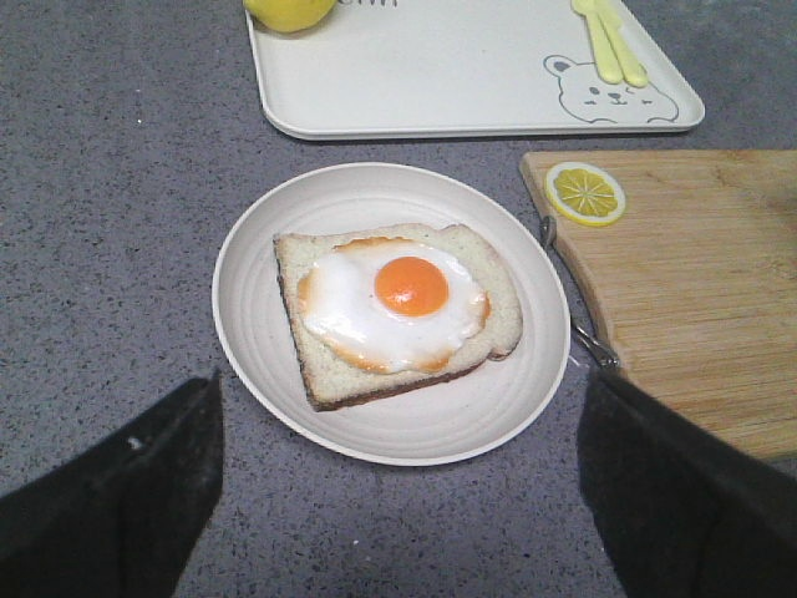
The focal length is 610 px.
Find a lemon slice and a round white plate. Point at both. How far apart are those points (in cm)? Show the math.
Lemon slice: pixel (585, 193), depth ≈ 42.9 cm
Round white plate: pixel (450, 422), depth ≈ 31.7 cm
Offset across the image ≈ 16.9 cm
Depth offset = 42.9 - 31.7 = 11.2 cm
Straight-line distance = sqrt(offset across the image^2 + depth offset^2) = sqrt(16.9^2 + 11.2^2) = 20.3 cm
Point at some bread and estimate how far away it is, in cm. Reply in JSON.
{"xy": [336, 385], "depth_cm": 30.4}
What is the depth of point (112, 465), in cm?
7.6
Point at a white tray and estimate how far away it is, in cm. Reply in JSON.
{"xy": [386, 69], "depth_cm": 49.9}
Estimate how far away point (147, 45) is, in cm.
46.4
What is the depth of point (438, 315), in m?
0.333
